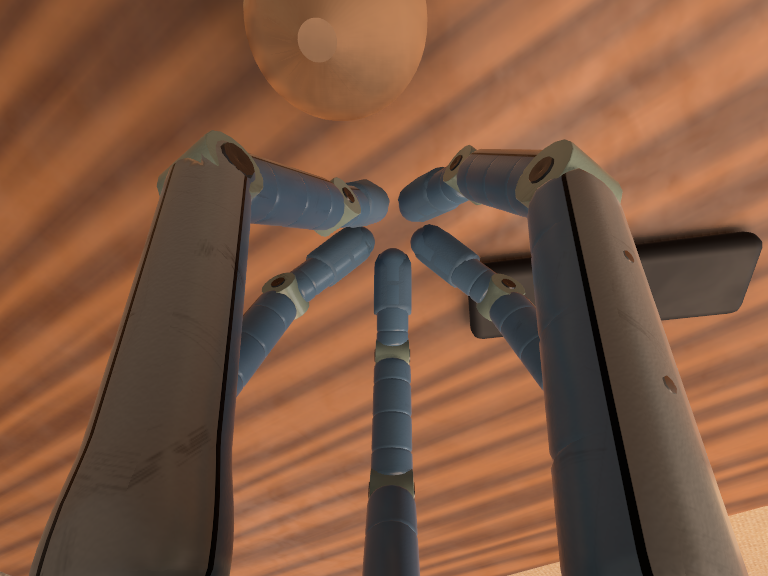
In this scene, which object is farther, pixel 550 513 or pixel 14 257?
pixel 550 513

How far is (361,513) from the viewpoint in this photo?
48.7 cm

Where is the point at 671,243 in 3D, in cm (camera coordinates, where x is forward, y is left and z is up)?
(27.8, -17.9, 2.8)

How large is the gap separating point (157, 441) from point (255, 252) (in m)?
0.27

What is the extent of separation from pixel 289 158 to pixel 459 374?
0.695 ft

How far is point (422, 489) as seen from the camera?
0.46 meters

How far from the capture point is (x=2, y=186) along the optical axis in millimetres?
279

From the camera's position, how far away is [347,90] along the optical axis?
0.456 ft

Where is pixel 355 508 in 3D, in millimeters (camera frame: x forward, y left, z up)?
(482, 31, -238)

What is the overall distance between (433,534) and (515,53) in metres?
0.49

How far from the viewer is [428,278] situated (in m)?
0.31

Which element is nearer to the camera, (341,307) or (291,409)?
(341,307)

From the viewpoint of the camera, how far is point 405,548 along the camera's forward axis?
4.62 inches

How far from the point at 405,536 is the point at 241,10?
241mm

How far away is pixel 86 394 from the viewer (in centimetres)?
38.8

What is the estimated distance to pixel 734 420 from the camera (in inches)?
15.14

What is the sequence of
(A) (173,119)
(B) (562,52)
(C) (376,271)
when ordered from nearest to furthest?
(C) (376,271)
(B) (562,52)
(A) (173,119)

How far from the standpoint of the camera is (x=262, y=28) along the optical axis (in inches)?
5.40

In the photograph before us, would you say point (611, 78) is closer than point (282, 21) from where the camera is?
No

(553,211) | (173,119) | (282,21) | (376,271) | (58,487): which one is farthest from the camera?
(58,487)

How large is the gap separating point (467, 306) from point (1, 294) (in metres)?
0.34

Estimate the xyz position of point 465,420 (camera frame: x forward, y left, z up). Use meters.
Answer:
(0.394, -0.072, -0.117)

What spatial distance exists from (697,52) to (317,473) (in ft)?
1.44
